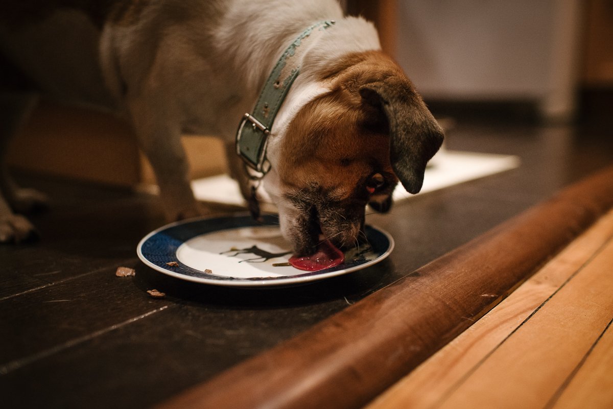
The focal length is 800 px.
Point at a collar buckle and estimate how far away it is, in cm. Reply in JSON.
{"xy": [252, 142], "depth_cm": 65.6}
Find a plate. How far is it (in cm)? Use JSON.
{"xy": [243, 253], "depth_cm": 66.3}
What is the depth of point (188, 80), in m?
0.719
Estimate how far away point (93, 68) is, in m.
0.779
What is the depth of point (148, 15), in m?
0.724
